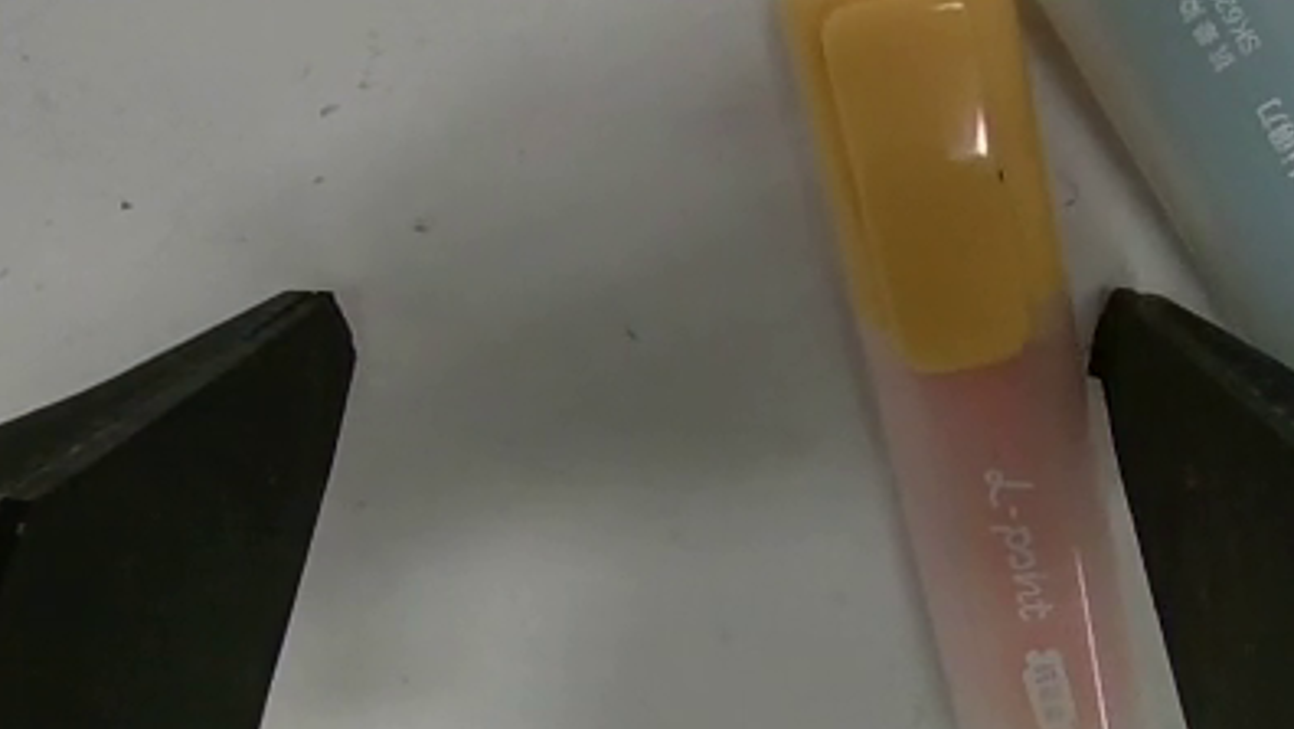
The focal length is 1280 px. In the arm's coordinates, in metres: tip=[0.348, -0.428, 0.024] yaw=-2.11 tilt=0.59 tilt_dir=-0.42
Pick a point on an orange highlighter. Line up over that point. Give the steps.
Orange highlighter: at (903, 31)
Going straight down, the gripper lands at: (723, 306)
Gap right in the image ~ 0.021 m
Gap up in the image ~ 0.036 m
Image right, in the arm's axes = (cos(yaw), sin(yaw)) = (cos(-2.11), sin(-2.11)) = (-0.513, -0.858)
Image up, in the arm's axes = (-sin(yaw), cos(yaw)) = (0.858, -0.513)
Move = gap right * image right + gap up * image up = 0.021 * (-0.513, -0.858) + 0.036 * (0.858, -0.513) = (0.020, -0.036) m
Goal = tip + move = (0.348, -0.428) + (0.020, -0.036) = (0.368, -0.464) m
Distance to move = sqrt(0.020**2 + (-0.036)**2) = 0.041 m
Lined up already (within 0.02 m)? 0.041 >= 0.02, so no
